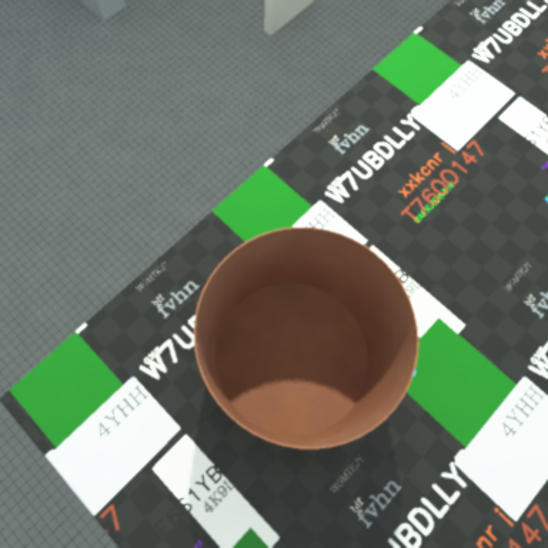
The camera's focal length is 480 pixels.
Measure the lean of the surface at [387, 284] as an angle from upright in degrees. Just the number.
0
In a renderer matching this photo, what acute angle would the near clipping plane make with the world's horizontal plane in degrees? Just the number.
19
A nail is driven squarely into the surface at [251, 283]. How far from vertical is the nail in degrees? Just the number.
84
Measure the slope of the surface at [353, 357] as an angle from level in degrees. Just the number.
0
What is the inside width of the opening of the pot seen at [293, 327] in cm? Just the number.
14.5
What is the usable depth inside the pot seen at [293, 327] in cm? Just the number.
11.3
